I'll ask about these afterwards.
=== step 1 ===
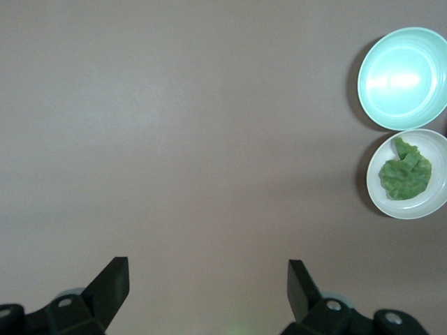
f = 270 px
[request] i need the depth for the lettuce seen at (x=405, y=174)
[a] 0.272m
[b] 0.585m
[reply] b
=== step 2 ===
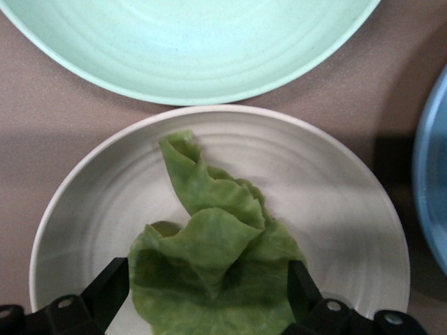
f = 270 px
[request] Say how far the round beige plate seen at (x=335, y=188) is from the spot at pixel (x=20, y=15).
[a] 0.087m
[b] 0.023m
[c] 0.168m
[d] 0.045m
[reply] c
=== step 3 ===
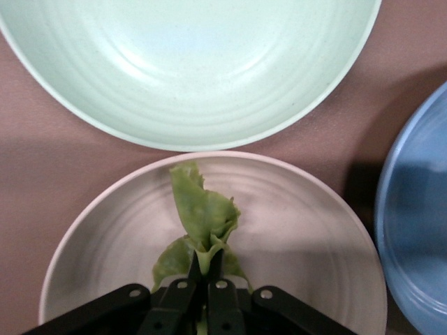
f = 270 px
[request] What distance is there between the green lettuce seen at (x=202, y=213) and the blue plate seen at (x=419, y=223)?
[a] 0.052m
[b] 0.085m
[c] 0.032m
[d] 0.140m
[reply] d
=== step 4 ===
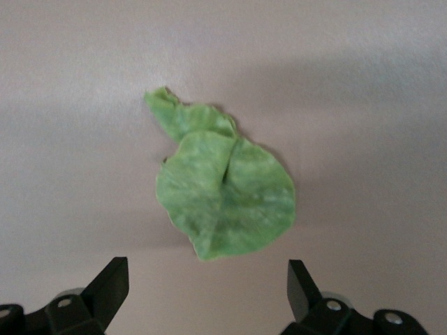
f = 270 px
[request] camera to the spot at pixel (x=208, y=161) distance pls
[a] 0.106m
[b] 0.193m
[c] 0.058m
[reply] b
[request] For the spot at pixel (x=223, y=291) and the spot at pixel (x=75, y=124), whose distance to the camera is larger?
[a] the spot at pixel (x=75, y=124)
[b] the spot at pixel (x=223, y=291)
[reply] b
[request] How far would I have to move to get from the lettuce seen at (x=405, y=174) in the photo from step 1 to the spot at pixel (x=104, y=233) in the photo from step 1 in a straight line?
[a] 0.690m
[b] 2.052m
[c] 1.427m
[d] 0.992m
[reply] a
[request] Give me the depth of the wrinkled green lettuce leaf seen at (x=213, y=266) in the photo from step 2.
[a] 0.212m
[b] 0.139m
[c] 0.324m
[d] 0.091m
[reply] b
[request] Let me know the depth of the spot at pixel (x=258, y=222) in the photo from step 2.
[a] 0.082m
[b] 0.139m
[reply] b
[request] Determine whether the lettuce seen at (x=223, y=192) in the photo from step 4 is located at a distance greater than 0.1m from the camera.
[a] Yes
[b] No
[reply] a
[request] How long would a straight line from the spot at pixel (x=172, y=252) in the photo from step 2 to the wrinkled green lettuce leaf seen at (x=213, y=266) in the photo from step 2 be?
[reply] 0.023m
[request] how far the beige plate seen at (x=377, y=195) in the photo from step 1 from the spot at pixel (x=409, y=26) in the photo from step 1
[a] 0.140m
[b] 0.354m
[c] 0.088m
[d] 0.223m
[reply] b
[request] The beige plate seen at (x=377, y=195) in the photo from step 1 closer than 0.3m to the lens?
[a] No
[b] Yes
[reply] a
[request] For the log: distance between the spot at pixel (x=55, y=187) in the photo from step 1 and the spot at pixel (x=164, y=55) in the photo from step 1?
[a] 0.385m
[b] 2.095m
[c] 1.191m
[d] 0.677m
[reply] a
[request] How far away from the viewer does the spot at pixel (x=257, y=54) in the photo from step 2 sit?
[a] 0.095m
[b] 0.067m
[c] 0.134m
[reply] c
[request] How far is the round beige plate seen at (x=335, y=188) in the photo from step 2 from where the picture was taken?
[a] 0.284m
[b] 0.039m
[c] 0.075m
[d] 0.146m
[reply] d
